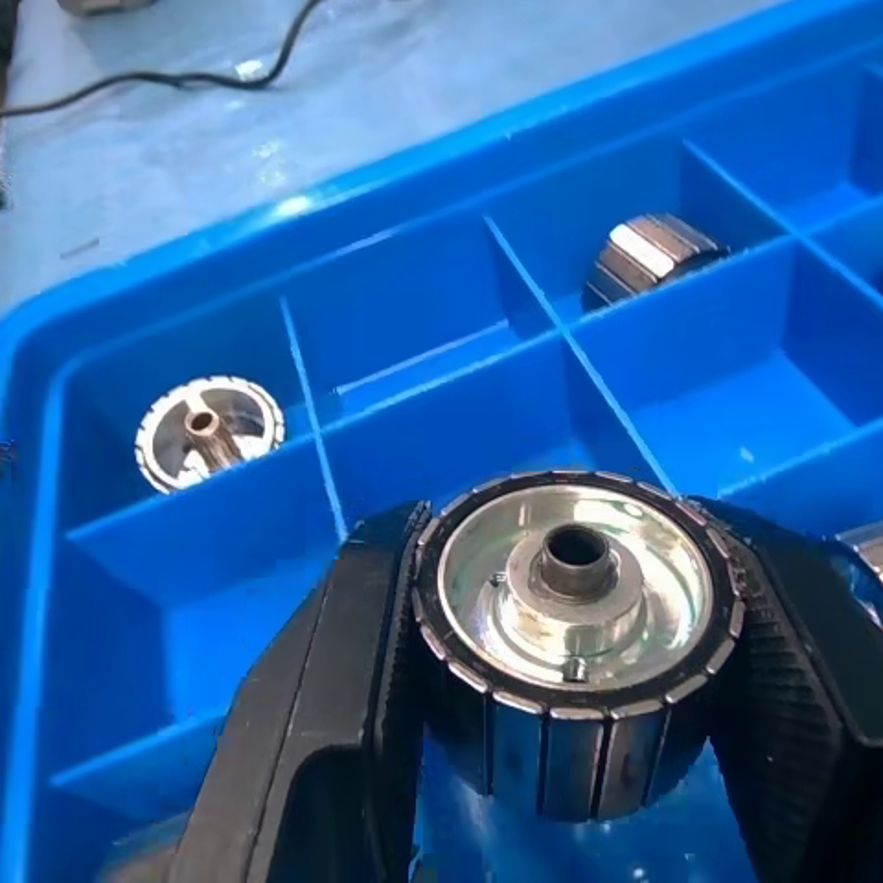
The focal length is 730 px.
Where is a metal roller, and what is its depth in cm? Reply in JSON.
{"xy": [578, 606], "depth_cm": 7.2}
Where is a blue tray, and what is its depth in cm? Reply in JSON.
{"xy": [87, 615], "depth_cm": 13.0}
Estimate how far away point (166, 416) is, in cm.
16.1
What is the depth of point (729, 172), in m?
0.19
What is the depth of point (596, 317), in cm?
14.8
